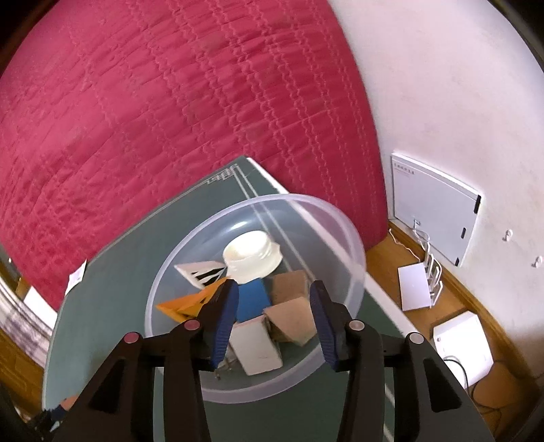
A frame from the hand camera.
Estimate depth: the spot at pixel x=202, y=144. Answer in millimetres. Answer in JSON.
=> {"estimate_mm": 525}
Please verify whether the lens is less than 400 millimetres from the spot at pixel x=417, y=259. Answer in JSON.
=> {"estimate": false}
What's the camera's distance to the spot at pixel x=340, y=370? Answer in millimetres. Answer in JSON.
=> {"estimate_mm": 64}
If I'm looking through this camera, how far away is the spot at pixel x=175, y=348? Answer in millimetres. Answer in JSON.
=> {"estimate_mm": 61}
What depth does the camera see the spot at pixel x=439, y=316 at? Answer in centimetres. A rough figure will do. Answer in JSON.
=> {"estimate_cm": 60}
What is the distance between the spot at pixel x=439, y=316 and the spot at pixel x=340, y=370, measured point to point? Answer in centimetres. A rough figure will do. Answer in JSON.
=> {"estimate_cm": 89}
